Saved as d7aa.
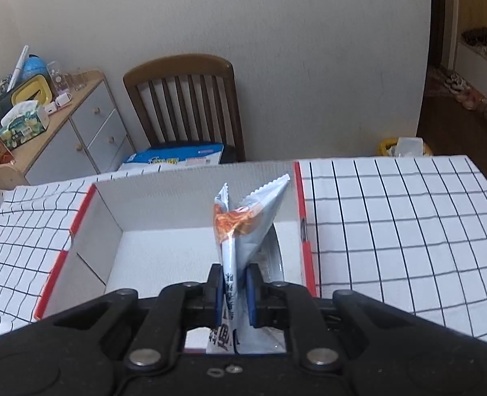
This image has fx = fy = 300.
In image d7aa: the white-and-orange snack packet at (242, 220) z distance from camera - 13.0 cm
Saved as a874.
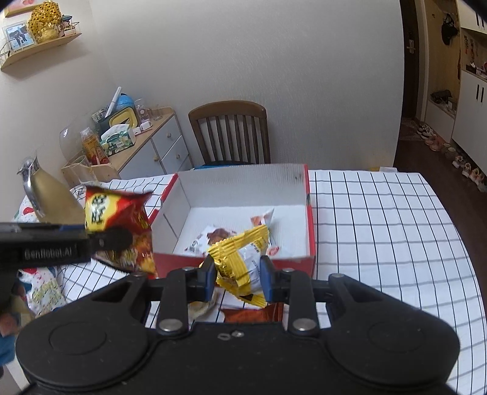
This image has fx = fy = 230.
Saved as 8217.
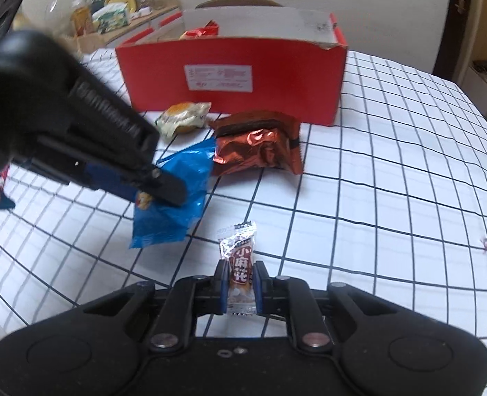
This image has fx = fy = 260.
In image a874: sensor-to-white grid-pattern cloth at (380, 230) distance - 38.6 cm
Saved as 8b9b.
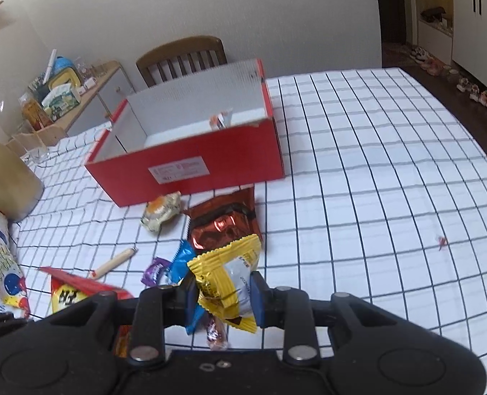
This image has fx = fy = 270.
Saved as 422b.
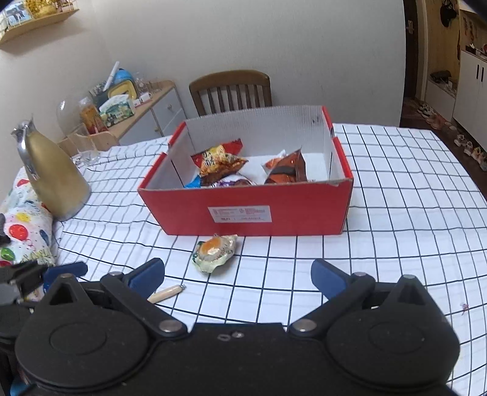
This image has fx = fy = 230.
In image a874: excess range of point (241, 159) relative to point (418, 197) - 84.8 cm
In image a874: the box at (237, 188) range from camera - 47.8 cm
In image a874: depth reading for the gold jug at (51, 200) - 43.0 cm
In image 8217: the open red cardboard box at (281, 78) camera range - 25.4 cm
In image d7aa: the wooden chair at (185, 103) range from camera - 110.9 cm
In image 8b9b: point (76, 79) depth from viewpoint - 95.8 cm
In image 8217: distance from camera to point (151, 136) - 9.4 cm
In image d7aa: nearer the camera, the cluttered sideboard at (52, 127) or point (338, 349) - Point (338, 349)
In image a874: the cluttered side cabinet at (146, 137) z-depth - 94.0 cm
